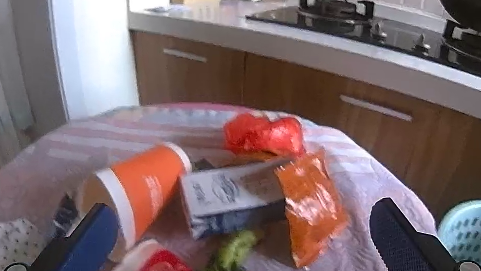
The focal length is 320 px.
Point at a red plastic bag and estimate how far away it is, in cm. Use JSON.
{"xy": [263, 134], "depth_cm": 38.8}
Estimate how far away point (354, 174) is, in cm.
40.6
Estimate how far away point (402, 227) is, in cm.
8.6
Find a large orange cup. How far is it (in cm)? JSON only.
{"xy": [137, 188], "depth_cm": 24.8}
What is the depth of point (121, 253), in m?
0.235
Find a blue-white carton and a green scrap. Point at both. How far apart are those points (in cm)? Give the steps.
Blue-white carton: at (232, 198), depth ≈ 28.6 cm
Green scrap: at (232, 255), depth ≈ 27.2 cm
Gap in the image plane ≈ 5.2 cm
Depth gap = 28.6 − 27.2 = 1.4 cm
Total distance = √(gap in the image plane² + depth gap²) = √(5.2² + 1.4²) = 5.4 cm
